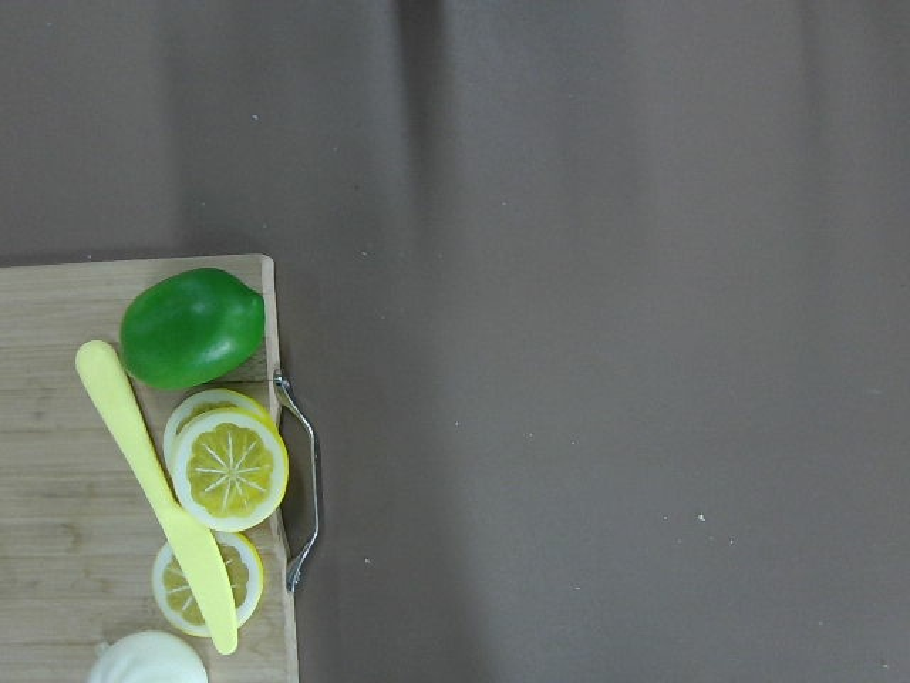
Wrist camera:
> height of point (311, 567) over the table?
It's 0.0 in up.
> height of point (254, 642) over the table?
It's 0.6 in up.
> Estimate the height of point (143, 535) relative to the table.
It's 0.6 in up.
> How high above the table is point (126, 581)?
Its height is 0.6 in.
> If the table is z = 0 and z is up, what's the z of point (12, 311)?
Its height is 0.6 in.
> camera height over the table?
The camera is at 13.5 in.
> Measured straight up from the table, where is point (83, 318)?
Its height is 0.6 in.
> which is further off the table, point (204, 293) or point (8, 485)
Point (204, 293) is higher.
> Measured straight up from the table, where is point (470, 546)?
Its height is 0.0 in.
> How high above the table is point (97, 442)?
It's 0.6 in up.
